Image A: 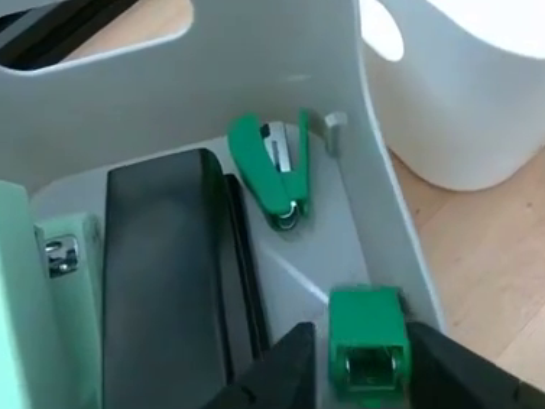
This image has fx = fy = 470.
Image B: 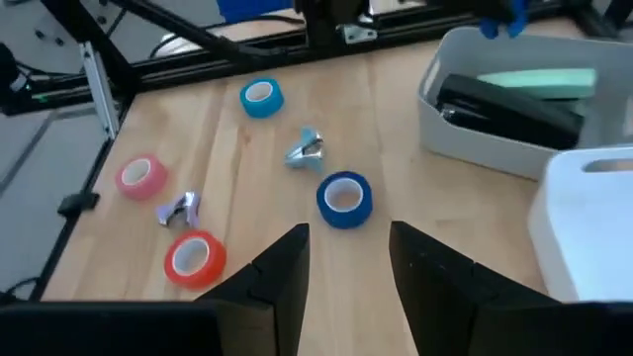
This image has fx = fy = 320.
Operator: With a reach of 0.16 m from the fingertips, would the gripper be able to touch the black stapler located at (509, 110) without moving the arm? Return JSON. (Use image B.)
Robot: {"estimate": false}
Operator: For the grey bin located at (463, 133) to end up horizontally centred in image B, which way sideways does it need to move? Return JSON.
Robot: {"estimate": "left"}
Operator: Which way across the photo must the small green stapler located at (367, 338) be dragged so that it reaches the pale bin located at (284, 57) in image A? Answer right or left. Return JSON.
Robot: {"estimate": "left"}
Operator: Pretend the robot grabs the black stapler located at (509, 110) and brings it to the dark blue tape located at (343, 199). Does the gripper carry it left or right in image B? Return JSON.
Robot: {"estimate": "left"}
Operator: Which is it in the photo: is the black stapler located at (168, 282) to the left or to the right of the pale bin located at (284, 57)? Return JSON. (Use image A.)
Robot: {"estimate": "left"}
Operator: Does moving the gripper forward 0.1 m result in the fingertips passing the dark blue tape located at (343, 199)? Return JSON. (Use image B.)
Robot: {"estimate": false}
